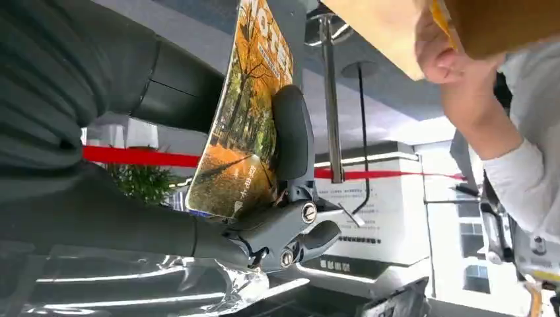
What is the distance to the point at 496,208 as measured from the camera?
5.367 feet

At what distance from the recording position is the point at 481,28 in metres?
0.187

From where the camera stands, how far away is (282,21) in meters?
1.297

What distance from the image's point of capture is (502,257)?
5.229 feet

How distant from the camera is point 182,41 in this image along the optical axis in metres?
1.698

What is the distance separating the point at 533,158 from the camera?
0.579 m

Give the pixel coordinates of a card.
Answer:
(241,112)
